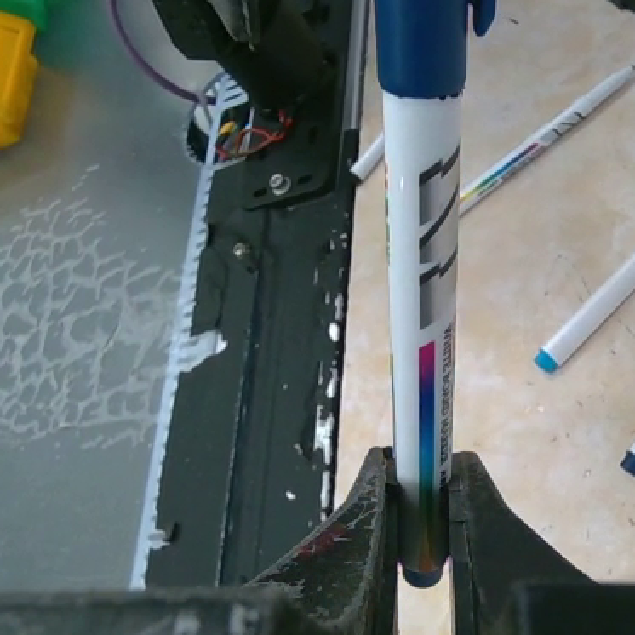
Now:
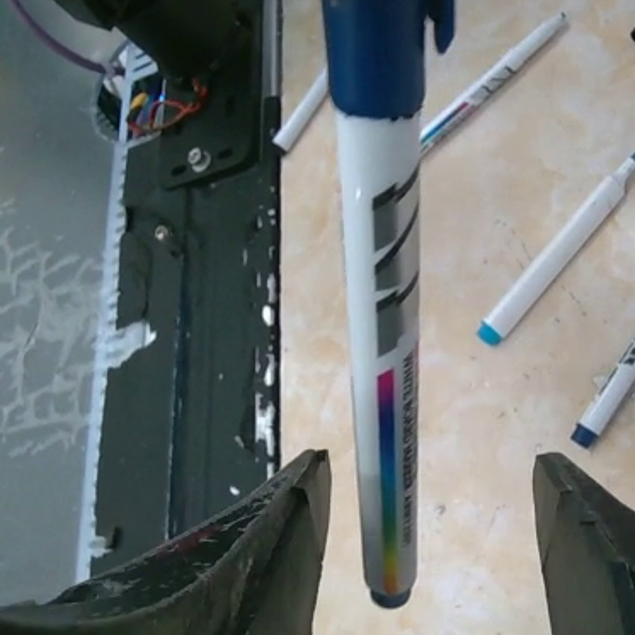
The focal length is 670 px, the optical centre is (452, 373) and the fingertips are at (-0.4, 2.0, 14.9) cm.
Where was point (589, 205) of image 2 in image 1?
out of view
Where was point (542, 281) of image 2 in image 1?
[600, 314]
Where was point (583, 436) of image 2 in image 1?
[632, 464]
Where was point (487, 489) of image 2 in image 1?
[536, 509]
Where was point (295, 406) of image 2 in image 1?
[354, 418]
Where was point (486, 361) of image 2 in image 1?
[541, 387]
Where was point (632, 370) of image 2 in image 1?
out of view
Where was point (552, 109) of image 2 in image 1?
[618, 153]
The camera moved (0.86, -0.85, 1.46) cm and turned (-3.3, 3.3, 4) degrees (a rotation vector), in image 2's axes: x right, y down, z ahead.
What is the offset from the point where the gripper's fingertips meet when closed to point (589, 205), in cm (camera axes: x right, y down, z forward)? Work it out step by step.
In image 1: out of view, so can't triangulate
Estimated depth: about 29.9 cm
Right of the camera = (x - centre x) * depth / focal length = (589 - 452) * 29.9 / 670 = 6.1 cm
Down from the camera = (y - centre y) * depth / focal length = (205 - 373) * 29.9 / 670 = -7.5 cm
From the fingertips = (right, down, depth) - fingertips = (6.1, -7.5, 29.9) - (-0.4, 2.0, 14.9) = (6.5, -9.5, 15.0) cm
Would the fingertips close on that exact spot? no
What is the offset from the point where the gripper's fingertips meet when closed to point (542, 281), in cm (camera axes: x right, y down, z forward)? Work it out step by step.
In image 1: (600, 314)
Lens distortion: small
With the camera's turn undone = (600, 314) rotated by (3.3, -3.3, -4) degrees = (555, 267)
Parallax in y = 267 - 281 = -14 px
Pixels from centre = 267 - 373 = -106 px
Depth = (focal length * move down - pixels from centre * move ahead) / parallax = (670 * (-0.85) - (-106) * 1.46) / (-14) = (-569.5 - (-154.76)) / (-14) = -414.74 / (-14) = 29.6 cm
Right of the camera = (x - centre x) * depth / focal length = (542 - 452) * 29.6 / 670 = 4.0 cm
Down from the camera = (y - centre y) * depth / focal length = (281 - 373) * 29.6 / 670 = -4.1 cm
From the fingertips = (right, down, depth) - fingertips = (4.0, -4.1, 29.6) - (-0.4, 2.0, 14.9) = (4.4, -6.1, 14.7) cm
Would the fingertips close on that exact spot? no
